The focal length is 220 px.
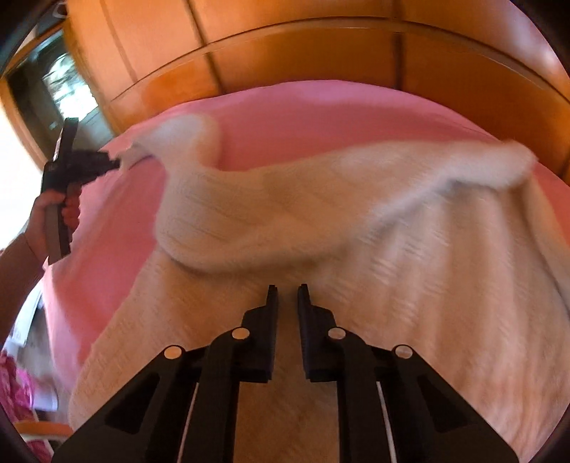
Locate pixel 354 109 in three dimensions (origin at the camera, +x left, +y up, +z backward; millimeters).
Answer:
(-80, 144, -212)

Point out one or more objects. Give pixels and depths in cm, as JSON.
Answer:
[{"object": "white knit sweater", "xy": [374, 285], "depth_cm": 11.5}]

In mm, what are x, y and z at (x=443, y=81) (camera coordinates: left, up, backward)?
(-232, 226, -195)

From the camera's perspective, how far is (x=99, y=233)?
0.720 ft

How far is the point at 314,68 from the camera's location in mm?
298

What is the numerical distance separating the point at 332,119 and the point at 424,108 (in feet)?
0.400

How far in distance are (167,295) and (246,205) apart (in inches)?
3.32

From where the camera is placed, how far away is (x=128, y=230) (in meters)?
0.201

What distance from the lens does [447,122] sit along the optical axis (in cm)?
17.8

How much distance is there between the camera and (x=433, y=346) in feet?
0.294

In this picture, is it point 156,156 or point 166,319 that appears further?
point 156,156

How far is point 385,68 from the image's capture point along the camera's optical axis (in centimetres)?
24.0

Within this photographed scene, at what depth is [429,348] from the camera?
3.53 inches

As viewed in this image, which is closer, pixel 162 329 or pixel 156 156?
pixel 162 329

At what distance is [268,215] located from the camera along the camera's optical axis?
141 mm

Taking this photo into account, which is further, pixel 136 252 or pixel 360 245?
pixel 136 252

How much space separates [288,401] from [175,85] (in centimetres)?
67.4

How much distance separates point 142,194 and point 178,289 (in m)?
0.161
